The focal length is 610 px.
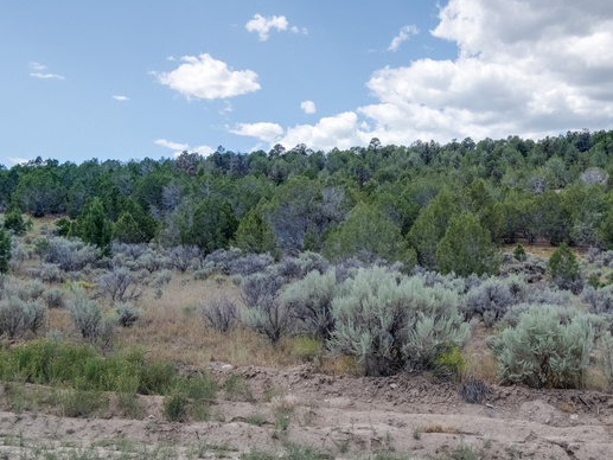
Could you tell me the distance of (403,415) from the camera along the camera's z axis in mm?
7434

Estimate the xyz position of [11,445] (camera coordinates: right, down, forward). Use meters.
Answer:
(-2.79, 2.08, 6.19)

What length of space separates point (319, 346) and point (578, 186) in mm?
52278

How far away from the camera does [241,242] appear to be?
99.0ft

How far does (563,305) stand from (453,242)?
8.72 meters

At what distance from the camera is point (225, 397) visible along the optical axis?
328 inches

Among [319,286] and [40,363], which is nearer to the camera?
[40,363]

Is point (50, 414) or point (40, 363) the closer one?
point (50, 414)

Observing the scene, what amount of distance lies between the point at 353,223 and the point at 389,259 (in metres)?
2.06

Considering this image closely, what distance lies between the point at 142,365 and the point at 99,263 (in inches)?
759

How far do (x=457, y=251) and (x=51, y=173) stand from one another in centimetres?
6686

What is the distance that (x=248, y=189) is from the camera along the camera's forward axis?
52488 millimetres

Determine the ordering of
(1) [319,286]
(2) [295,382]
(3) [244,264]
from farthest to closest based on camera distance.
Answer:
(3) [244,264] > (1) [319,286] > (2) [295,382]

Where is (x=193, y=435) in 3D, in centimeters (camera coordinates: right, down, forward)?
(-117, 219, 659)

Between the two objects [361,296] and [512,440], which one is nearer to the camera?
[512,440]

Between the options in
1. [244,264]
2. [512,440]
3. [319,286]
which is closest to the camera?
[512,440]

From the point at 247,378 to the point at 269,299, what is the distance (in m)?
3.12

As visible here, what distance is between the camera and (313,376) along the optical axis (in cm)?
914

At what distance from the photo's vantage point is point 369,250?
2244cm

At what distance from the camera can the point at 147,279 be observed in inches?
907

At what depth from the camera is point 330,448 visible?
6.24 meters

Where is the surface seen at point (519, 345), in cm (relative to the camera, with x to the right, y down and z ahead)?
(321, 174, 876)

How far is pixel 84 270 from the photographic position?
25480 millimetres
